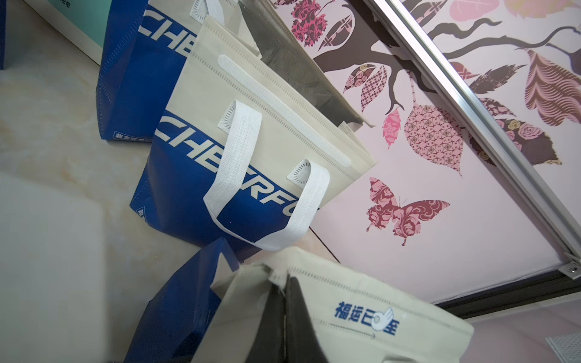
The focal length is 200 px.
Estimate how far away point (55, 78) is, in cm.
30.9
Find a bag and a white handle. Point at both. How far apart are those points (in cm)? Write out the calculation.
Bag: pixel (228, 91), depth ≈ 18.2 cm
White handle: pixel (247, 117), depth ≈ 17.9 cm
Offset in the image plane ≈ 2.8 cm
Depth offset = 18.2 − 17.9 = 0.3 cm
Total distance = √(offset in the image plane² + depth offset²) = √(2.8² + 0.3²) = 2.8 cm
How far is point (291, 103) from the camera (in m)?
0.196
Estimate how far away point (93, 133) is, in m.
0.303
